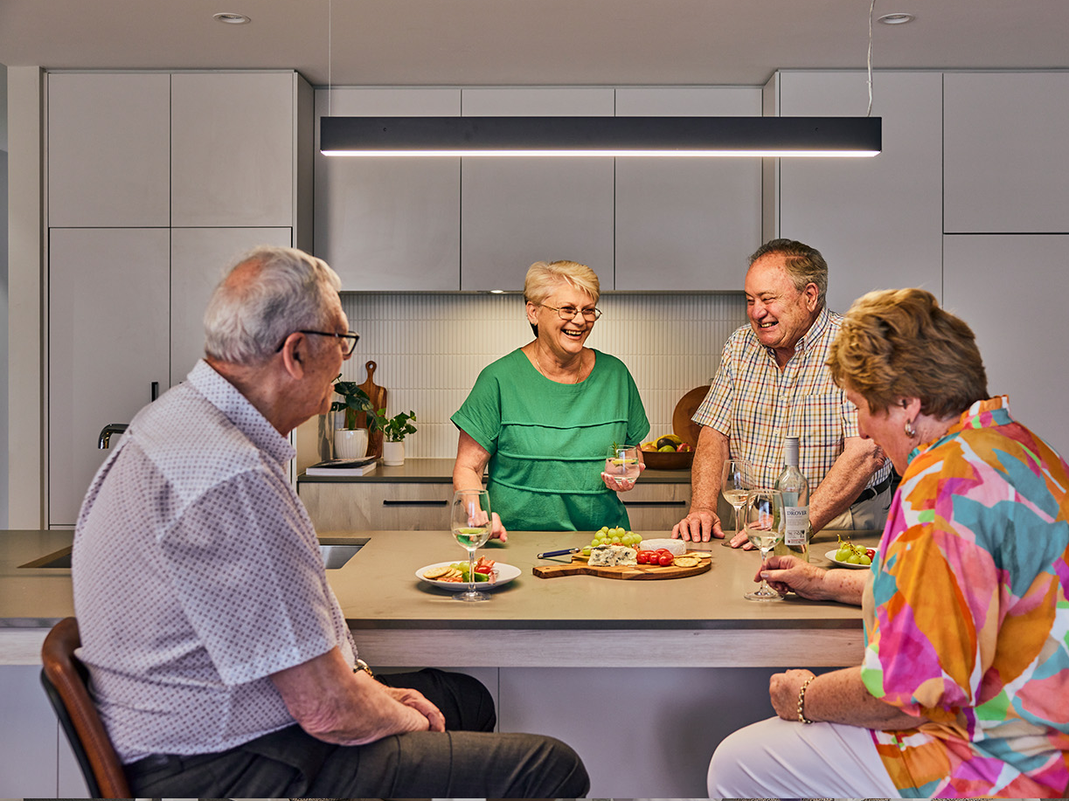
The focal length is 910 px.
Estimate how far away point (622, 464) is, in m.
2.242
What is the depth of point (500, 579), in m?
1.912
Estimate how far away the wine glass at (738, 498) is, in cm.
208.8
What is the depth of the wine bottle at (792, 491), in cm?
197.0
